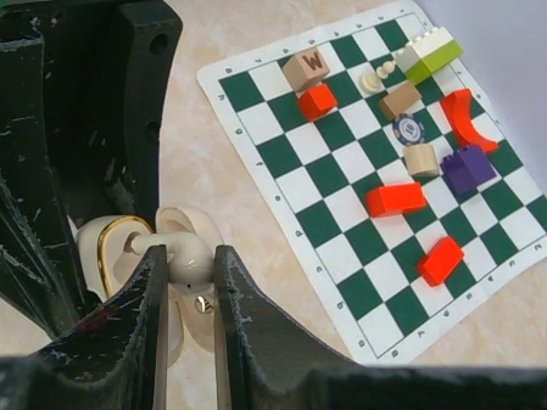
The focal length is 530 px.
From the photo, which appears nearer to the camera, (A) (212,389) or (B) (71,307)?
(B) (71,307)

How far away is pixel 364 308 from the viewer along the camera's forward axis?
0.501 metres

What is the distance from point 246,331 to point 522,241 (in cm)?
58.6

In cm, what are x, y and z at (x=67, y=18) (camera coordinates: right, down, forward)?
(-6.0, -5.5, 14.6)

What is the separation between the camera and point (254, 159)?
49.8 centimetres

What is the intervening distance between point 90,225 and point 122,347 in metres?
0.100

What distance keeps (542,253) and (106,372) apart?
24.69 inches

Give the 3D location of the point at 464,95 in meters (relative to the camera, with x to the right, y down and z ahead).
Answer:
(0.212, -0.124, 0.615)

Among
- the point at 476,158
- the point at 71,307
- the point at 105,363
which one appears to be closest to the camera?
the point at 105,363

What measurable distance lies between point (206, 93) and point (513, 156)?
369mm

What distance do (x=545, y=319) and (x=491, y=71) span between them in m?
0.282

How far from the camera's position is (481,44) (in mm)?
636

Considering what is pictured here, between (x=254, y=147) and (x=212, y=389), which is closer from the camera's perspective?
(x=212, y=389)

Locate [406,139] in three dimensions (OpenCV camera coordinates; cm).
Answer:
(14.0, -7.1, 58.2)

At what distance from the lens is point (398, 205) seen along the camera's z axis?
20.62 inches

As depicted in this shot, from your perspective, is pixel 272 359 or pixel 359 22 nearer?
pixel 272 359

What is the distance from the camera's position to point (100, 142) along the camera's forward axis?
18.1 cm

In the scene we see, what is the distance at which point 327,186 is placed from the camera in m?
0.524

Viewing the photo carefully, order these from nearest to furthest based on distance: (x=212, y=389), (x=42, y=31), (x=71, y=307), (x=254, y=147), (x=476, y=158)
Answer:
(x=42, y=31) < (x=71, y=307) < (x=212, y=389) < (x=254, y=147) < (x=476, y=158)

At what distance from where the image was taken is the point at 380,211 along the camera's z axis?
0.523 m

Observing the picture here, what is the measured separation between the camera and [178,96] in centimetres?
48.4

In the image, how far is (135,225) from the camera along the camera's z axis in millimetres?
167

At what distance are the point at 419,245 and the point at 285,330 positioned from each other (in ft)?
1.585
